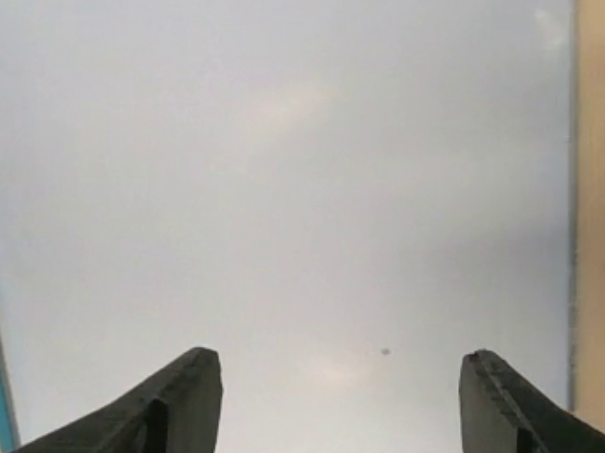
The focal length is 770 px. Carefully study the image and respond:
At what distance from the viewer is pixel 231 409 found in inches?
13.56

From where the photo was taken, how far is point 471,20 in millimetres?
246

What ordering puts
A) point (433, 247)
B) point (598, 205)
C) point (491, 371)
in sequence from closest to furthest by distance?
point (491, 371) → point (598, 205) → point (433, 247)

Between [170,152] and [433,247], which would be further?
[170,152]

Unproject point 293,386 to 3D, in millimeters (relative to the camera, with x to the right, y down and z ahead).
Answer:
(-3, 68, 322)

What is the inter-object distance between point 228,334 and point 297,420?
4.8 cm

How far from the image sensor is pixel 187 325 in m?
0.347

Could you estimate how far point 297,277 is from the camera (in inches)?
12.12

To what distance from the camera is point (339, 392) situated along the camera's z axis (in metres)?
0.309

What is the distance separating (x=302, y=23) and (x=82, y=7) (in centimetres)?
11.0

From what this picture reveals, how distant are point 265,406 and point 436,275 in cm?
10.6

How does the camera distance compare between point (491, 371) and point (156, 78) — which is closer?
point (491, 371)

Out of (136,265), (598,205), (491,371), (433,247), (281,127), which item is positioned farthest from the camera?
(136,265)

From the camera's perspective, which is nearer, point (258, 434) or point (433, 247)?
point (433, 247)

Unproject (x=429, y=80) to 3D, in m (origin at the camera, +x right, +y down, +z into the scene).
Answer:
(0.043, -0.049, 0.258)

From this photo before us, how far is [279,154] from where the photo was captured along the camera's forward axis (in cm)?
29.9

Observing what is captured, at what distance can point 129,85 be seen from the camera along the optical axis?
333 mm

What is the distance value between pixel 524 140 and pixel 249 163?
0.369 ft

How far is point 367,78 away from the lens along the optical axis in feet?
0.888

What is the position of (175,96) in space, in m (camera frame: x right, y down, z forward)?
(-0.051, -0.053, 0.321)

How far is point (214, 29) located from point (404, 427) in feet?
0.561

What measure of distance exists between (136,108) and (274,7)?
3.22 inches

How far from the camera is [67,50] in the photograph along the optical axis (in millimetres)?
347
